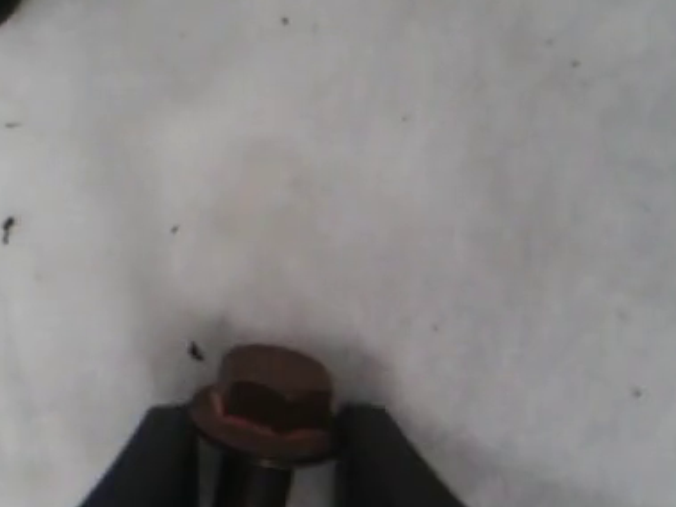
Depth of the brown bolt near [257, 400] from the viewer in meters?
Roughly 0.109 m
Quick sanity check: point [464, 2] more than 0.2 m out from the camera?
No
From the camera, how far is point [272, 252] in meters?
Roughly 0.120 m
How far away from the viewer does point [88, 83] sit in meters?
Roughly 0.119 m
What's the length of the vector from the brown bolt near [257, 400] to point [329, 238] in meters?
Roughly 0.024 m
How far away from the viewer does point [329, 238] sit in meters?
Roughly 0.119 m
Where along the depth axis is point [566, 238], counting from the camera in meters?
Roughly 0.117 m
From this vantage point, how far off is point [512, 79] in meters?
Roughly 0.114 m
